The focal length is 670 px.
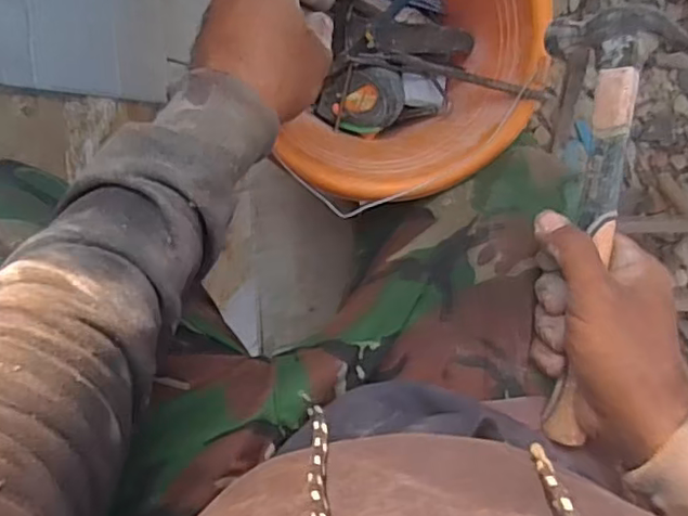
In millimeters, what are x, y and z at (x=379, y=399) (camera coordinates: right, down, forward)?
(24, 91, 446)

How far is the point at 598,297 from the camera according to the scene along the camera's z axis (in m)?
0.38

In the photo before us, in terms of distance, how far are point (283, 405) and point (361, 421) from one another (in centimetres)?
5.1

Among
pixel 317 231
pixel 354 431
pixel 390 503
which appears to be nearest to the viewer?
pixel 390 503

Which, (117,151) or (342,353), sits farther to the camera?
(342,353)

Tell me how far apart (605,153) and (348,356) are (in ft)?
0.70

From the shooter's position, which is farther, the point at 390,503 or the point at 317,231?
the point at 317,231

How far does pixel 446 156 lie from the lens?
53.3cm

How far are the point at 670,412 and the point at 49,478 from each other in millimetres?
311

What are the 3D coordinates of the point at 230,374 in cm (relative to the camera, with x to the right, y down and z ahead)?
(-7.1, 7.2, 42.5)

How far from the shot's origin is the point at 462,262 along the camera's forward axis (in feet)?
1.51

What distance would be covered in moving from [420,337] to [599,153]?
0.563 ft

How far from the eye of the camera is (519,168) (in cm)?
49.9

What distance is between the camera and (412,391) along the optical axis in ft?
1.48

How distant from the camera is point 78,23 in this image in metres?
0.74

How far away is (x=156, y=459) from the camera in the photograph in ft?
1.29

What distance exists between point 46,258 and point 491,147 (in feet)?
1.10

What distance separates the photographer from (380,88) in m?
0.59

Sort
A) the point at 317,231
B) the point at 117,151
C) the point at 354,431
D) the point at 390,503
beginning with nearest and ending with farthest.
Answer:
the point at 390,503
the point at 117,151
the point at 354,431
the point at 317,231

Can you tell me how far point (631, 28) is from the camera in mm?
412

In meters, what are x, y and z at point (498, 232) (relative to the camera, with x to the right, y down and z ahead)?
(0.109, -0.019, 0.464)

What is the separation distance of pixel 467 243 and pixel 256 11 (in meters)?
0.21
